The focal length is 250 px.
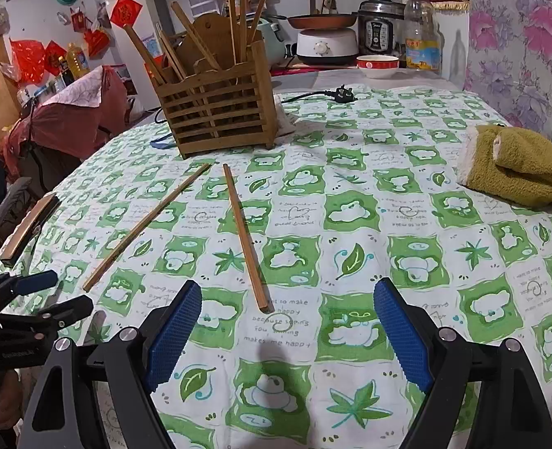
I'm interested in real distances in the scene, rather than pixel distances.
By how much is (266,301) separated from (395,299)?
0.286 feet

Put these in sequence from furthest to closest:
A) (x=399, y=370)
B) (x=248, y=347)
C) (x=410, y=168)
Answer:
1. (x=410, y=168)
2. (x=248, y=347)
3. (x=399, y=370)

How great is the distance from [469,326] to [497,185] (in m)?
0.143

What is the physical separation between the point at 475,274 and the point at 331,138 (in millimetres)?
232

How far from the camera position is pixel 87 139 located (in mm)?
1368

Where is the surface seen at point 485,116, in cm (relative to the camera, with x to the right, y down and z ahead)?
(36.8, -18.8, 30.2)

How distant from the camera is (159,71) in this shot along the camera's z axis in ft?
0.884

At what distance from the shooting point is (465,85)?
480 mm

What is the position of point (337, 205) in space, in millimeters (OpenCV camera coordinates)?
(52, -16, 208)

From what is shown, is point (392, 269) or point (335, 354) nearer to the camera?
point (335, 354)

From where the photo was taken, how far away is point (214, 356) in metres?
0.134

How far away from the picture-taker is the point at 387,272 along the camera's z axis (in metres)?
0.151

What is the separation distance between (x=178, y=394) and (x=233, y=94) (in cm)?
30.7

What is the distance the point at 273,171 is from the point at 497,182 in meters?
0.233

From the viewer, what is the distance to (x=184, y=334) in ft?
0.305

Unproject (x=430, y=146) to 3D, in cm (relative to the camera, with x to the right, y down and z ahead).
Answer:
(18.6, -9.3, 25.4)

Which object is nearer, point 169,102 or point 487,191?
point 487,191

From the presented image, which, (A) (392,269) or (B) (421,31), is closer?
(A) (392,269)

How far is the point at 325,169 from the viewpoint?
252mm

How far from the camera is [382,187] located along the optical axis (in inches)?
8.43

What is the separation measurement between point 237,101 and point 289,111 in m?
0.153

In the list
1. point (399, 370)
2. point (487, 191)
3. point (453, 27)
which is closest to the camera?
point (399, 370)

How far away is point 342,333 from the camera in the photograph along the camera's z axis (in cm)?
13.0
